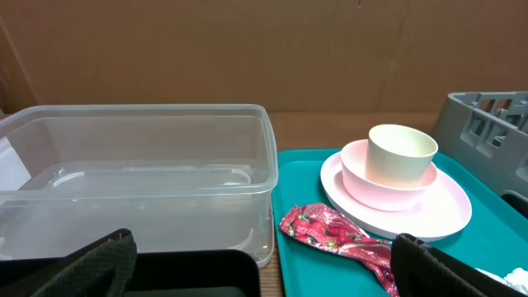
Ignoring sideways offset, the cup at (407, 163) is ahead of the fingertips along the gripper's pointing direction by 7 inches.
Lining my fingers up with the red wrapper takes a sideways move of 2 inches right.
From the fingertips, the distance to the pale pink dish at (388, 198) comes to 11 inches.
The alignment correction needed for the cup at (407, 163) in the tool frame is 6 inches right and 3 inches down.
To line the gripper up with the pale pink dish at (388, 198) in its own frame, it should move 6 inches right and 5 inches down.
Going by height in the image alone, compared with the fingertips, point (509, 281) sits lower.
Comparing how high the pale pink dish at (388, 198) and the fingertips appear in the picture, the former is higher.
